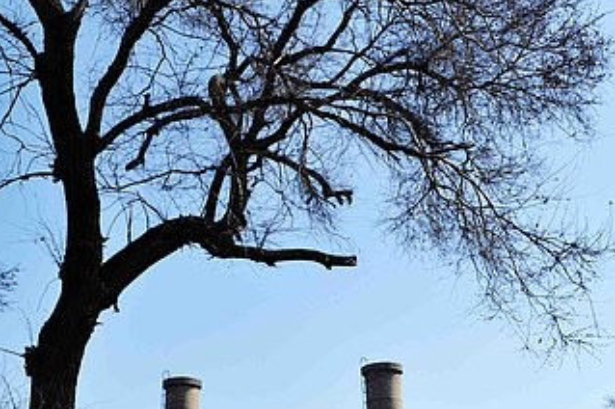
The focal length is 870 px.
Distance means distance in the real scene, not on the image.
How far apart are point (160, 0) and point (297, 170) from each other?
1.46 m

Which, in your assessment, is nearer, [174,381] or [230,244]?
[230,244]

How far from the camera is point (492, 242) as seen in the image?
621 cm

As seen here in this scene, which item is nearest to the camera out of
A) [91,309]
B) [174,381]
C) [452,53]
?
[91,309]

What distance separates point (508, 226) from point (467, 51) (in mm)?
1250

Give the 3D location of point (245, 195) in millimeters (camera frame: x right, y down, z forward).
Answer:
(-416, -57, 5809)

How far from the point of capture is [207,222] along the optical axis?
5.61m

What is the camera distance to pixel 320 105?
591 cm

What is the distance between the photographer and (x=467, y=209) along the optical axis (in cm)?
631

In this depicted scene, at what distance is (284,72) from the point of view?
241 inches

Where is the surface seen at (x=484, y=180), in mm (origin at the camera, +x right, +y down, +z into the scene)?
(1257, -168, 6269)

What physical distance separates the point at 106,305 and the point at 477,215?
8.89 feet

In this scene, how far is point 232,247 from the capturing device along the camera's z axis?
5.72 m

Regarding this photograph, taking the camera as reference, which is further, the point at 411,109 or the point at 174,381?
the point at 174,381

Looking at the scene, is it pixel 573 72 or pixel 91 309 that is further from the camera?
pixel 573 72

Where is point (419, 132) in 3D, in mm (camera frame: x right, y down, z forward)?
(782, -506, 6185)

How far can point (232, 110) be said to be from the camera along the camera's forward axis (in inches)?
211

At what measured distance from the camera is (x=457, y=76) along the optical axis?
19.6 ft

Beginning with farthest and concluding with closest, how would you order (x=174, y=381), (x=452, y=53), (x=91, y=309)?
(x=174, y=381), (x=452, y=53), (x=91, y=309)

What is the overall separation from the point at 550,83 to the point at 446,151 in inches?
32.4

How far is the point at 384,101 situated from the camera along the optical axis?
20.0 feet

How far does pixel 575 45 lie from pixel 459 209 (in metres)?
1.36

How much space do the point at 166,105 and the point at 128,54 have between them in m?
0.48
